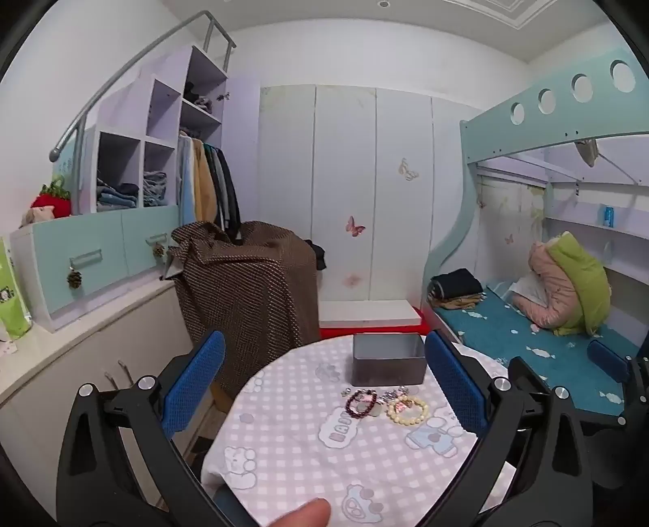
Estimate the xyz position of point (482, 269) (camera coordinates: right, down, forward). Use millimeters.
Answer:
(1162, 62, 1580)

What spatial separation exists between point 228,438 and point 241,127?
1599 millimetres

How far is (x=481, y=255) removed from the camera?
1559 millimetres

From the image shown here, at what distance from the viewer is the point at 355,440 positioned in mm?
301

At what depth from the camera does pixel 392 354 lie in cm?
50.6

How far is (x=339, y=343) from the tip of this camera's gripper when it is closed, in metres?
0.488

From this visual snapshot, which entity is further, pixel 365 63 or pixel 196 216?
pixel 365 63

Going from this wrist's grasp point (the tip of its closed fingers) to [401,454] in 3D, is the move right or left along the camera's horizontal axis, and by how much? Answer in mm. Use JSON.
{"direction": "right", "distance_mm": 109}

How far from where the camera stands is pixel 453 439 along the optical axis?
0.889ft

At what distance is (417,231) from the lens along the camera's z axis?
5.100 feet

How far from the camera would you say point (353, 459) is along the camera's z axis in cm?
26.4

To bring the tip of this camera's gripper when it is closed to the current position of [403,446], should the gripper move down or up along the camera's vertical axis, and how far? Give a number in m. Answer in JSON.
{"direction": "down", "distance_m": 0.239}

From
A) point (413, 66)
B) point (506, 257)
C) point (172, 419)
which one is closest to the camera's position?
point (172, 419)

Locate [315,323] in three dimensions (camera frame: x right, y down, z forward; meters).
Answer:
(-0.050, 0.317, 1.241)

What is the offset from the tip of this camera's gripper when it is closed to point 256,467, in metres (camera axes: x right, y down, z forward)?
(-0.094, 0.247, 0.113)

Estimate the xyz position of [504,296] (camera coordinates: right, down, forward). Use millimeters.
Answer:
(1246, 250, 1391)

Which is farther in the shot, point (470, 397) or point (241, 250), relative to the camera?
point (241, 250)

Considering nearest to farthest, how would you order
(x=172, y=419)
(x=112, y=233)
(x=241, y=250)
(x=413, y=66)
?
(x=172, y=419) → (x=112, y=233) → (x=241, y=250) → (x=413, y=66)

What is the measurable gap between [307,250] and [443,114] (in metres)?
1.332

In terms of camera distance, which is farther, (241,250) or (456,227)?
(456,227)

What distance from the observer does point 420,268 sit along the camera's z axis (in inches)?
63.27

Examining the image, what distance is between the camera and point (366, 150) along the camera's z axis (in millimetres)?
1454

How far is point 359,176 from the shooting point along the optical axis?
4.898 feet

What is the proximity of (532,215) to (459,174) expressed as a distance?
2.581 feet

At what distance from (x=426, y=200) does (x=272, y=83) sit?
1311mm

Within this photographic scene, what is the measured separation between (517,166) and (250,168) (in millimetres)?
1918

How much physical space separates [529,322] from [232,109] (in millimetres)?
2260
